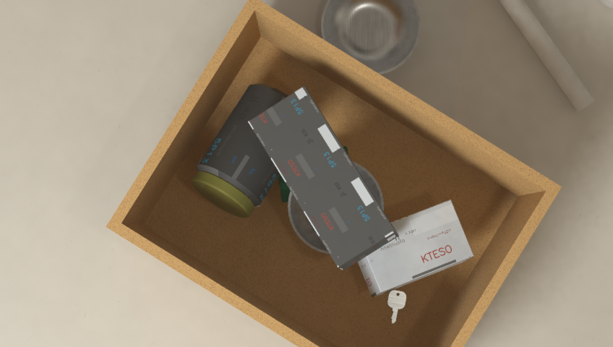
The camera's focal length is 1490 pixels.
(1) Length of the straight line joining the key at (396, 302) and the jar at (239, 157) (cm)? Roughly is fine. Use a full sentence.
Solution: A string stretched from the key at (396, 302) to the jar at (239, 157) would measure 28cm.
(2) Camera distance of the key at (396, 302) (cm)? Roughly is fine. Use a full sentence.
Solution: Looking through the camera, the key at (396, 302) is about 184cm away.
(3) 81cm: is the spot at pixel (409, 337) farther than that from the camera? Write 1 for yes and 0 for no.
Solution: 1
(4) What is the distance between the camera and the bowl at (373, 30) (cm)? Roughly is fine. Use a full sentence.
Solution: The bowl at (373, 30) is at a depth of 185cm.
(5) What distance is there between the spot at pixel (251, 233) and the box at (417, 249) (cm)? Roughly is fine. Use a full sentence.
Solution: The Euclidean distance from the spot at pixel (251, 233) to the box at (417, 249) measures 24cm.
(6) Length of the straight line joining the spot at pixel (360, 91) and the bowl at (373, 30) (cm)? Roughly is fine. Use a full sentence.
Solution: distance from the spot at pixel (360, 91) to the bowl at (373, 30) is roughly 11cm
